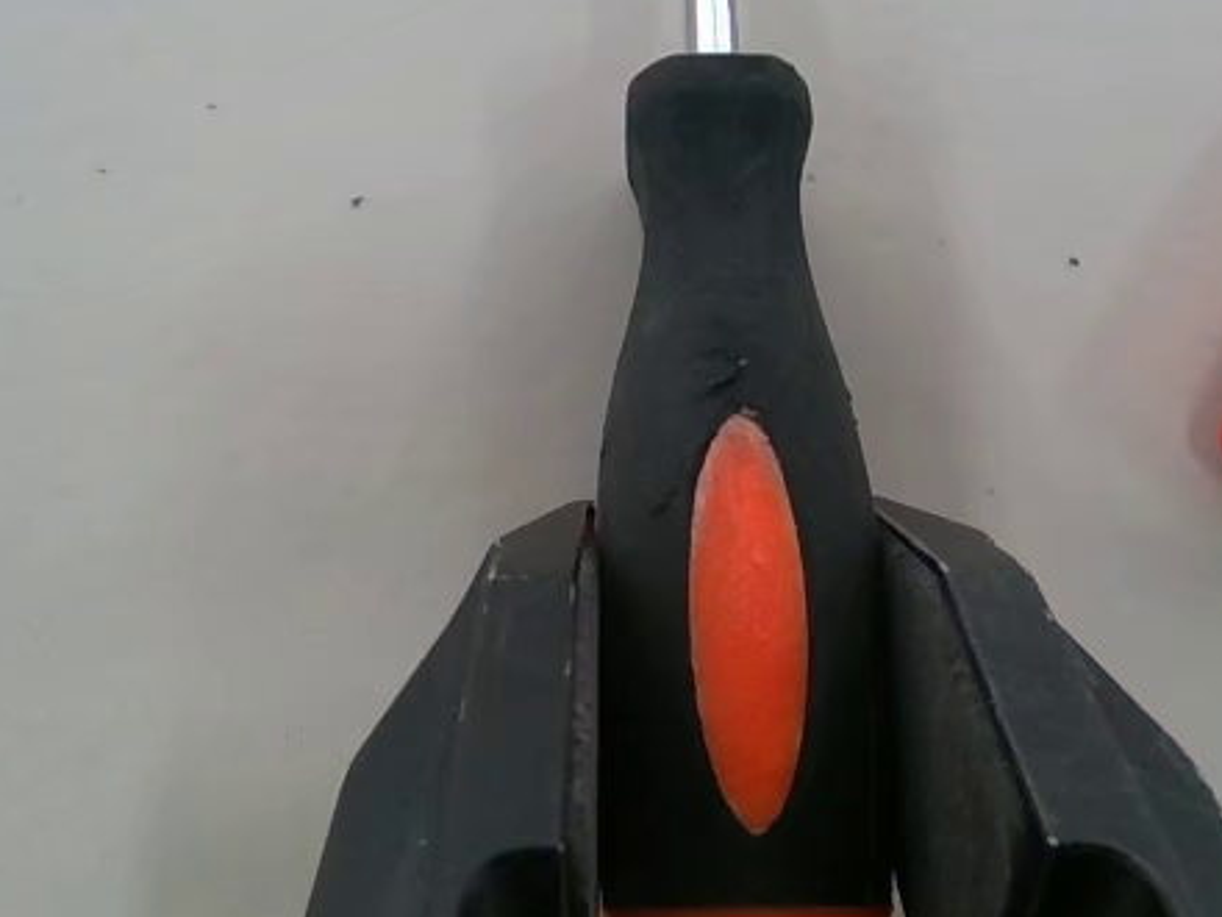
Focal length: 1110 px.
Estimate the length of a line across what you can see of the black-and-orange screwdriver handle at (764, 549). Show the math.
Real span ≈ 2.1 cm
Endpoints: (598, 551), (876, 548)
Span in the image = √((876 − 598)² + (551 − 548)²) = 278 px
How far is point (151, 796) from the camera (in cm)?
9.7
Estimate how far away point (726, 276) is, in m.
0.090
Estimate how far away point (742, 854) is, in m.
0.075
